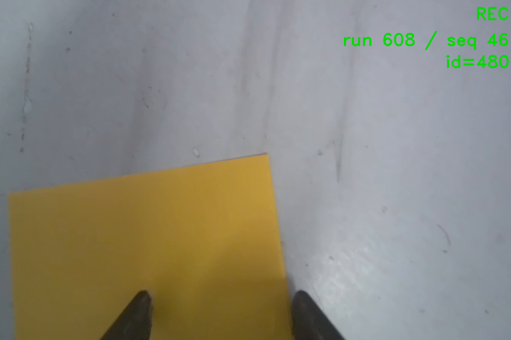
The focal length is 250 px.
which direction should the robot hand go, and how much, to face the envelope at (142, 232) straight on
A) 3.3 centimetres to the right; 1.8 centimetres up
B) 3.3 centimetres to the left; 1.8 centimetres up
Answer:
B
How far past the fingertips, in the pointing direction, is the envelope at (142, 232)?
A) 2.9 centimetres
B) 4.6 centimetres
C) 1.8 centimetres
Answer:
C
